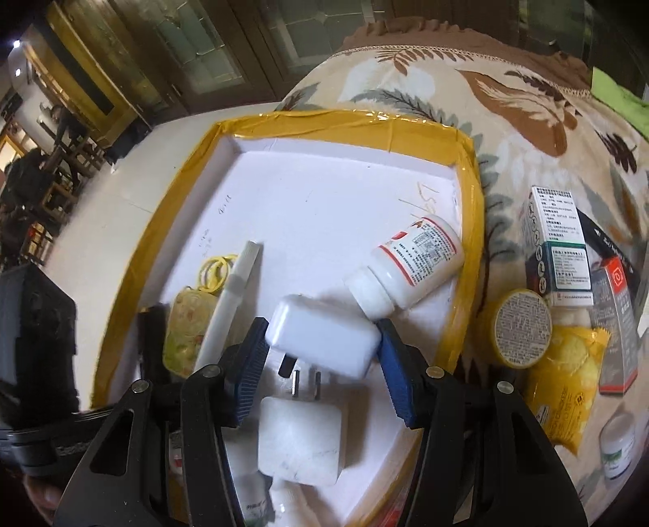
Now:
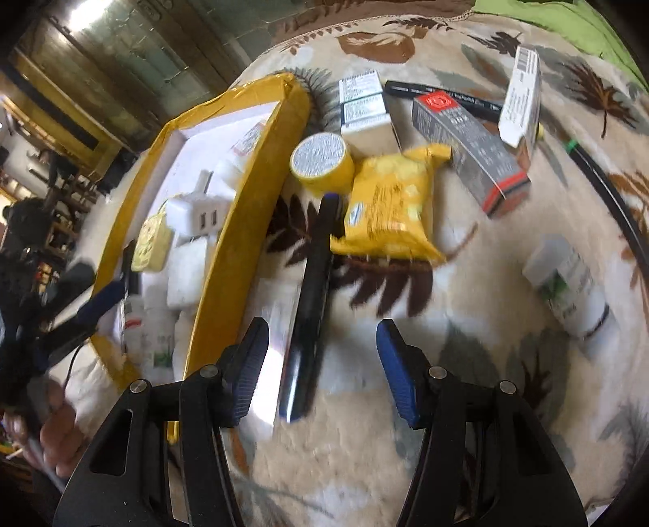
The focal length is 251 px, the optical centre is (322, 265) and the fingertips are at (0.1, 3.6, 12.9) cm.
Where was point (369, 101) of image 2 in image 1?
[575, 257]
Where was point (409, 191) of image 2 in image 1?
[587, 405]
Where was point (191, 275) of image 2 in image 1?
[312, 453]
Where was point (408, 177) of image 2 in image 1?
[589, 386]
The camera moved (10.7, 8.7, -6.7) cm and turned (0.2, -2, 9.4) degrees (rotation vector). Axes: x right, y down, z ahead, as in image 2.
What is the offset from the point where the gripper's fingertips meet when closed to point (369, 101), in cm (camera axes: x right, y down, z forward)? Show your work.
In image 1: (575, 257)
Lens distortion: too large to triangulate
Estimated depth: about 14.5 cm
Right of the camera: about 3.3 cm
Down from the camera: about -11.4 cm
From the fingertips = (right, down, depth) - fingertips = (3.3, -11.4, 14.5) - (0.1, 3.6, 12.9) = (3.2, -15.0, 1.6) cm
Between the fingers? no
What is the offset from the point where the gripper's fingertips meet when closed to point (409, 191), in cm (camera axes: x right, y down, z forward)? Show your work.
In image 1: (587, 405)
Lens distortion: too large to triangulate
Estimated depth: about 11.7 cm
Right of the camera: about 4.4 cm
Down from the camera: about -3.7 cm
From the fingertips = (right, down, depth) - fingertips = (4.4, -3.7, 11.7) - (0.1, 3.6, 12.9) = (4.3, -7.3, -1.2) cm
Between the fingers? no
